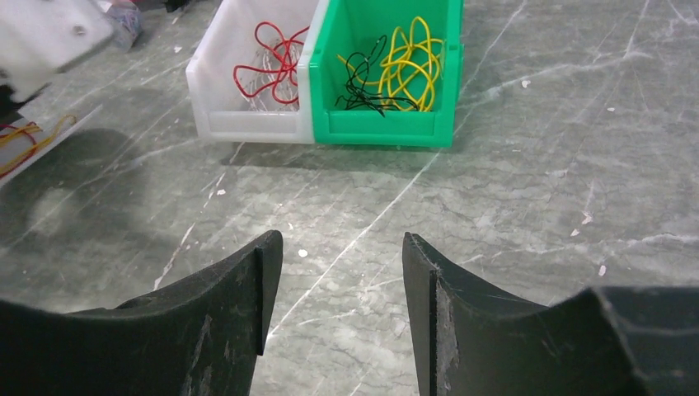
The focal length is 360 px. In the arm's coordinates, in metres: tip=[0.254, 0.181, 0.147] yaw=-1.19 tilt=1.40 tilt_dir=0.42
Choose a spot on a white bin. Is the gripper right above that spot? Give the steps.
White bin: at (229, 123)
Going straight down, the gripper lands at: (383, 314)
Gap right in the picture: about -0.135 m
Gap up in the picture: about 0.171 m
Picture right, in the arm's axes = (cos(yaw), sin(yaw)) = (cos(-1.19), sin(-1.19)) = (0.372, -0.928)
Picture up, in the arm's axes = (-sin(yaw), cos(yaw)) = (0.928, 0.372)
Move = gap right * picture right + gap up * picture up = -0.135 * (0.372, -0.928) + 0.171 * (0.928, 0.372) = (0.108, 0.189) m
Goal = tip + move = (0.254, 0.181) + (0.108, 0.189) = (0.362, 0.370) m
Length of the move = sqrt(0.108^2 + 0.189^2) = 0.218 m
Lined up (within 0.02 m)? 0.218 >= 0.02, so no
